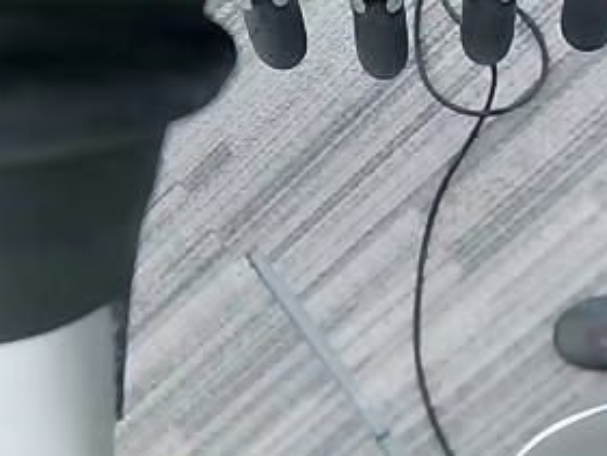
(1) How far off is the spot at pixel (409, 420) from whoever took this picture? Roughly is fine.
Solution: Roughly 63 centimetres.
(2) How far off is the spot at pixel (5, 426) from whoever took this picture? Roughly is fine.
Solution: Roughly 7 centimetres.
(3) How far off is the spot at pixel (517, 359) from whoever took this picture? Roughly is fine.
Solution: Roughly 58 centimetres.
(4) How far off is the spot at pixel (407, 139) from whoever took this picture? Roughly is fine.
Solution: Roughly 64 centimetres.
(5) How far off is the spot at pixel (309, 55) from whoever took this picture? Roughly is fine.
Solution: Roughly 70 centimetres.
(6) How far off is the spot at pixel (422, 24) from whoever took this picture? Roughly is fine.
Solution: Roughly 65 centimetres.
